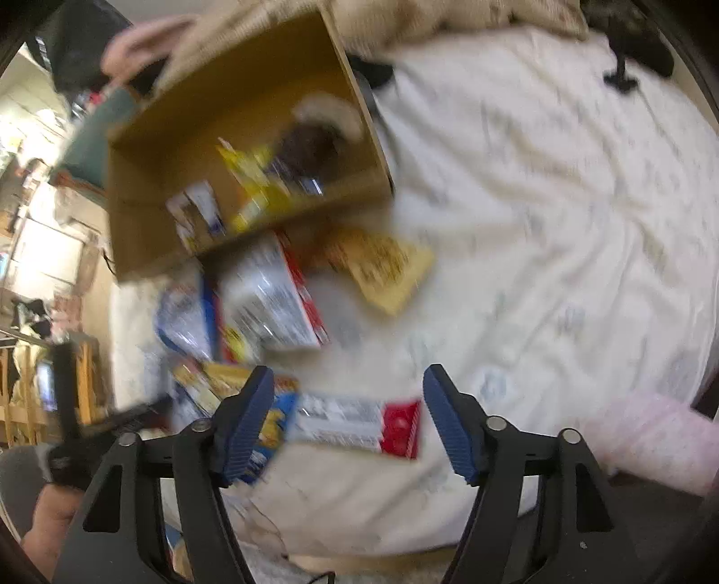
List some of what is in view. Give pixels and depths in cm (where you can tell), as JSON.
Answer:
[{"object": "beige blanket", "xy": [449, 17]}, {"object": "box", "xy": [148, 242], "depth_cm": 26.2}, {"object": "orange packet", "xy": [382, 269], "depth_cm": 19.6}]

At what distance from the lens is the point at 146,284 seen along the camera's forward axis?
1.044 feet

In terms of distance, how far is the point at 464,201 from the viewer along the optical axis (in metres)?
0.201

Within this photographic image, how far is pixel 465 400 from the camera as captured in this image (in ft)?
0.274

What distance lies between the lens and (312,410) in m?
0.203

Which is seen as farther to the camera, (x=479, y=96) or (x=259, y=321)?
(x=479, y=96)

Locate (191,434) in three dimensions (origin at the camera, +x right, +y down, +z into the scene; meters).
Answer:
(-0.047, 0.041, 0.066)

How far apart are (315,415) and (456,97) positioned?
34.0 cm

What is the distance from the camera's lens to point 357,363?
0.203m

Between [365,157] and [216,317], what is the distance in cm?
20.6

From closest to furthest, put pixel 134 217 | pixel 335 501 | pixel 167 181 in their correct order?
pixel 335 501
pixel 134 217
pixel 167 181

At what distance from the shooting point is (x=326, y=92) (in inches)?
9.17

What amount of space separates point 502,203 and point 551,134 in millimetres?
109

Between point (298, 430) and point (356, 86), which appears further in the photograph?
point (298, 430)

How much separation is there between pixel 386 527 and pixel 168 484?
0.852ft

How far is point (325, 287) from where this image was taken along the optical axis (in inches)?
9.02

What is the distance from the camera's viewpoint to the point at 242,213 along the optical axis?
8.61 inches

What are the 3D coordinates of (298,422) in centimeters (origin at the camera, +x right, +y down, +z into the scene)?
(-4.0, 9.8, 20.3)
